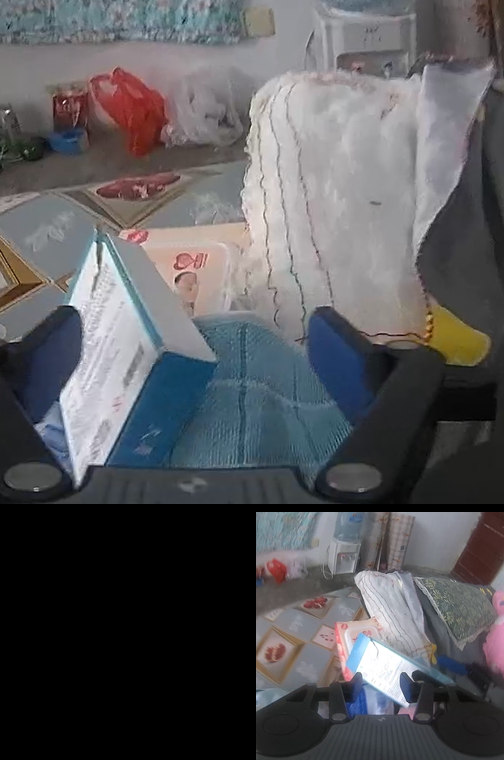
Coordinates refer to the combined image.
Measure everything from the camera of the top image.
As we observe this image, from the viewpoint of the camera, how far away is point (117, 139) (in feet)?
5.708

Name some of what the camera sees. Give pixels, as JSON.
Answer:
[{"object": "light blue knitted cloth", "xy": [259, 387]}]

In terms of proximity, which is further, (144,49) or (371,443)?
(144,49)

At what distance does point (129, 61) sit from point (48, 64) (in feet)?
0.969

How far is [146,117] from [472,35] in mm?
1023

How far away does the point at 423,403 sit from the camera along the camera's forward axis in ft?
0.252

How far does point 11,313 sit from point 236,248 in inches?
8.05

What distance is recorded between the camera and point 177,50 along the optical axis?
5.384 feet

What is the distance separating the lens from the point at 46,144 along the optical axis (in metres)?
1.766

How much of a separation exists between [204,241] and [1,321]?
192mm

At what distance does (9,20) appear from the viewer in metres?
1.584

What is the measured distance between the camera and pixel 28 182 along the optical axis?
1.564m

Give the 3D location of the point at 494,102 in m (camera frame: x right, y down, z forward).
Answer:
(0.188, -0.110, 0.377)

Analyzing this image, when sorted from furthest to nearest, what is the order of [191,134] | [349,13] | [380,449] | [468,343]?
[191,134], [349,13], [468,343], [380,449]

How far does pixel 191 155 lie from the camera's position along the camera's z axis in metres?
1.576

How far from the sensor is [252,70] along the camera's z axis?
1.672 m

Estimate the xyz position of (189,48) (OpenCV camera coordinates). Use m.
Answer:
(-0.192, -0.645, 1.635)

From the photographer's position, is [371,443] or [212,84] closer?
[371,443]
